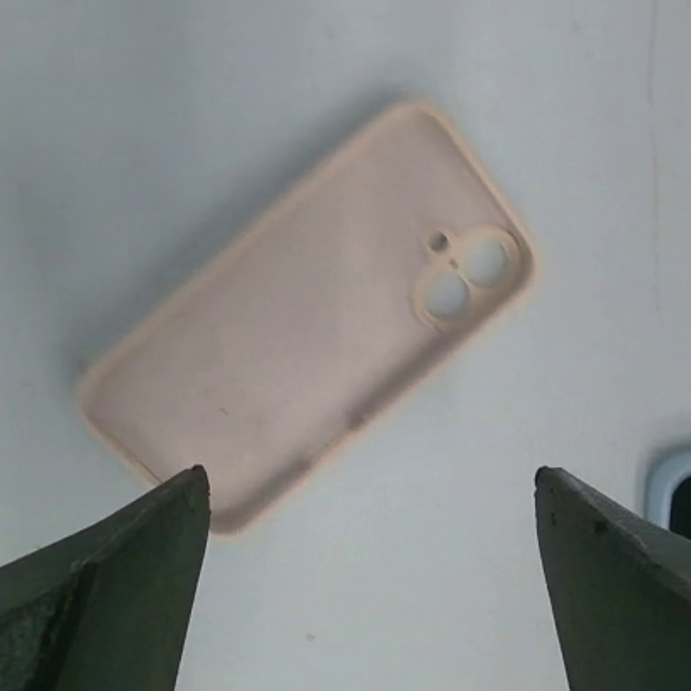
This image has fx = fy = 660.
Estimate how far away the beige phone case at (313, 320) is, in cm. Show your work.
Actual span ≈ 15.5 cm
Edges: (140, 472), (483, 172)
Span in pixels = √((483 - 140)² + (472 - 172)²) = 456 px
Depth = focal length · actual span / span in pixels = 660 · 15.5 / 456 = 22.4 cm
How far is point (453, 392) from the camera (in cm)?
24.0
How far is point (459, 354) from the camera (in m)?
0.24
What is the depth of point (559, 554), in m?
0.13
